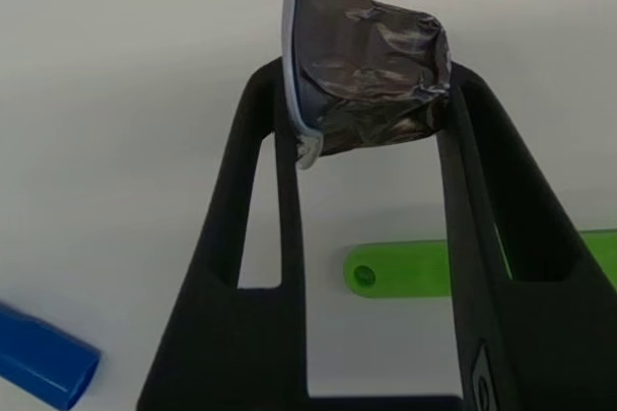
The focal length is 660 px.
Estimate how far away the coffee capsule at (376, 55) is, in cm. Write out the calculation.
Real size ≈ 2.8 cm
Edges: (282, 70), (448, 44)
Size in pixels = √((448 − 282)² + (70 − 44)²) = 168 px
Distance from the camera = focal length × real size ÷ size in pixels = 660 × 2.8 ÷ 168 = 11.0 cm
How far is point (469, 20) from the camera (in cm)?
16.8
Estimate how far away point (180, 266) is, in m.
0.190
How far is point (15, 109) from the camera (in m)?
0.192
